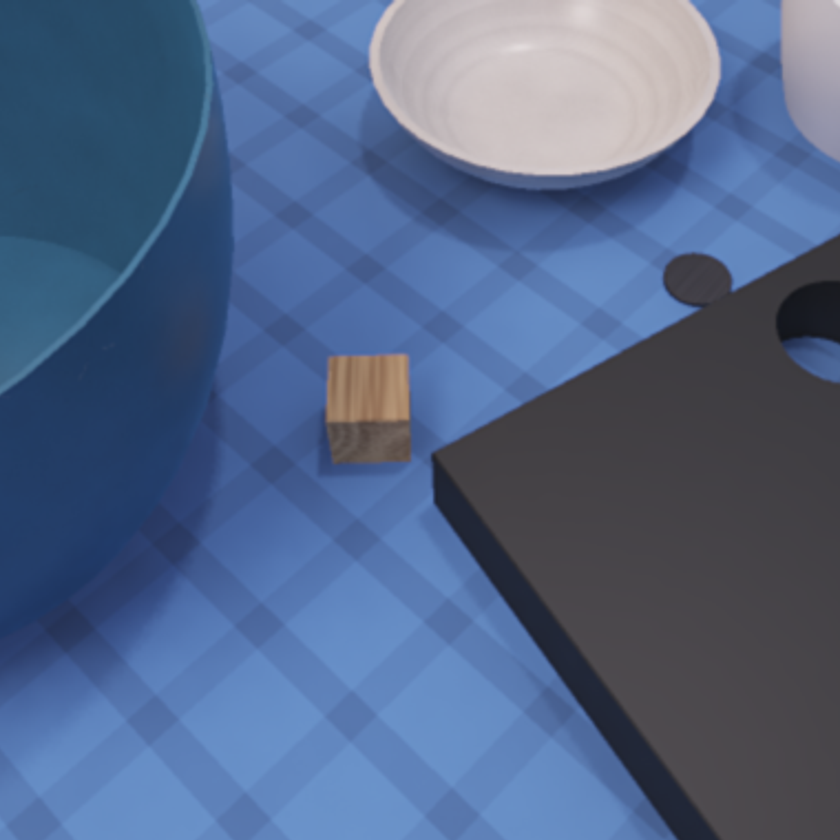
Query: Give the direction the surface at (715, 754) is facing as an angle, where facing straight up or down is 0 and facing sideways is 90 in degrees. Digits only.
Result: 0
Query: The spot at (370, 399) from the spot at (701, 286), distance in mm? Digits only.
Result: 117
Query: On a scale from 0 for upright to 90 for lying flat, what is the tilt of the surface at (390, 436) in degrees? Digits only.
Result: 0
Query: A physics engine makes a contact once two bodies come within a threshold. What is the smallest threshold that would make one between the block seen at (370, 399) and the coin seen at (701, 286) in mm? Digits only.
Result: 89
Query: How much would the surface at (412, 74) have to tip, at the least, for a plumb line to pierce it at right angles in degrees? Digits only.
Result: 47
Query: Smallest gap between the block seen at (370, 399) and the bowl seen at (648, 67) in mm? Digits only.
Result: 70
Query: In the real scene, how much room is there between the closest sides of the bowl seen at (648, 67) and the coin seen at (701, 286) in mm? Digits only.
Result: 31
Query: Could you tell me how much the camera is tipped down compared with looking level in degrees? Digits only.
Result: 56
